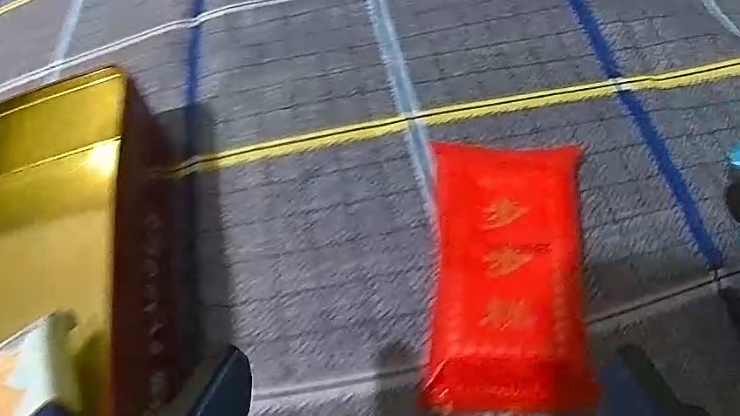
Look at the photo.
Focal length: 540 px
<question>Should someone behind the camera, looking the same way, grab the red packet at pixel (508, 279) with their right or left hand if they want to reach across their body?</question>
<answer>left</answer>
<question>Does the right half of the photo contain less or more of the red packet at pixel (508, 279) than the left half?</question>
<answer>more</answer>
